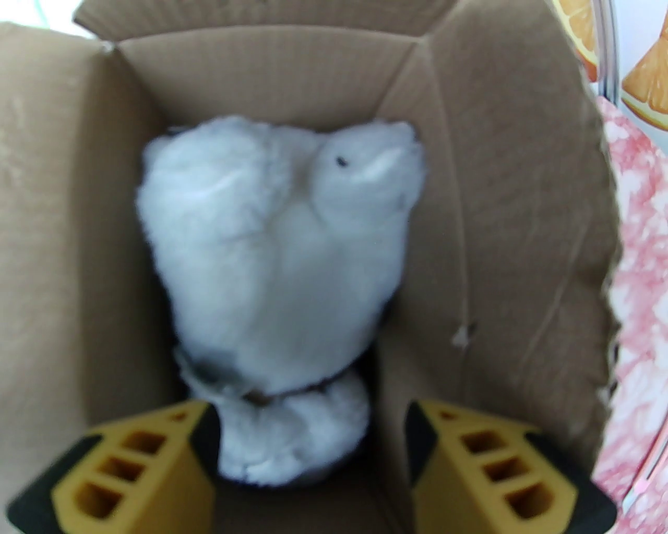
How far is the white plush toy at <277, 250> from my fingertips?

6.0 centimeters

